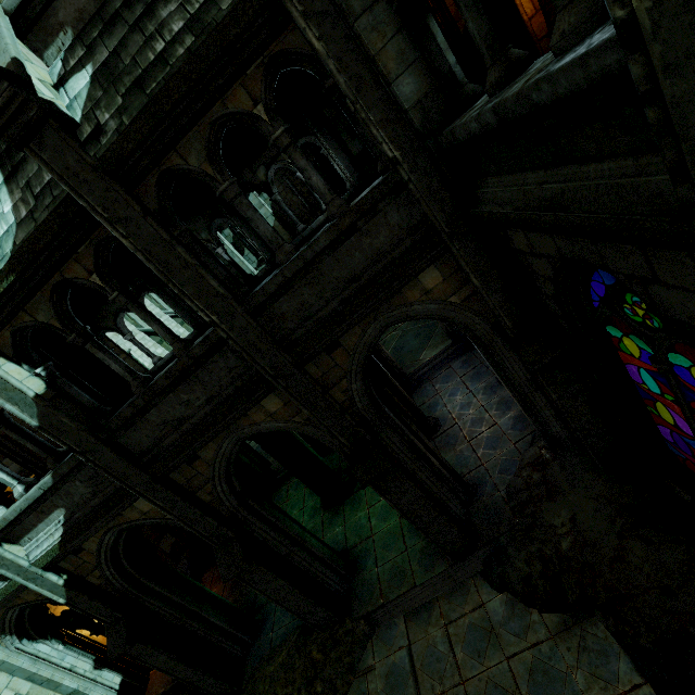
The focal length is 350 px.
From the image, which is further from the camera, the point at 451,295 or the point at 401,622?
the point at 401,622

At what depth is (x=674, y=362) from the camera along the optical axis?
362 centimetres

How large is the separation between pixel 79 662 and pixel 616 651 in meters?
11.1

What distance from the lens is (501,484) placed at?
7250 millimetres

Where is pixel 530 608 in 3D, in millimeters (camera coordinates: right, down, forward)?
(2945, 4204, 5594)

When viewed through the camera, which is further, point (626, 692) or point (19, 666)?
point (19, 666)

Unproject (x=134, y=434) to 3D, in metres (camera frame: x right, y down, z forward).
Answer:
(-3.53, 1.45, 5.75)

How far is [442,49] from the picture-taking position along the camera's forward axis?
3672 millimetres

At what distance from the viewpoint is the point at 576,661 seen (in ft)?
15.8

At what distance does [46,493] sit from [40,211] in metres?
4.71

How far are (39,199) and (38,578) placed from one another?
6811 millimetres

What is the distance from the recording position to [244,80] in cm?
415

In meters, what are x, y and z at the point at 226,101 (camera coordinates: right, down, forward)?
(-1.47, -2.98, 4.21)

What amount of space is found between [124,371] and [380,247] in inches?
174

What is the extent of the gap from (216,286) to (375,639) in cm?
729

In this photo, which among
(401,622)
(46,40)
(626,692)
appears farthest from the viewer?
(401,622)

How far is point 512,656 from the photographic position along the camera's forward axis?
17.6 feet

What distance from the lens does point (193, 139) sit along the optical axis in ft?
14.2

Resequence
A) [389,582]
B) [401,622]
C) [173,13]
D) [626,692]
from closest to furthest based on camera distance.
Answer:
[173,13]
[626,692]
[401,622]
[389,582]

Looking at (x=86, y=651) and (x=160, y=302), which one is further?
(x=160, y=302)

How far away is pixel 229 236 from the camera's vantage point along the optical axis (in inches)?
814

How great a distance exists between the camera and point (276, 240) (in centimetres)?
491

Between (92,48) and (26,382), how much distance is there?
4.67m
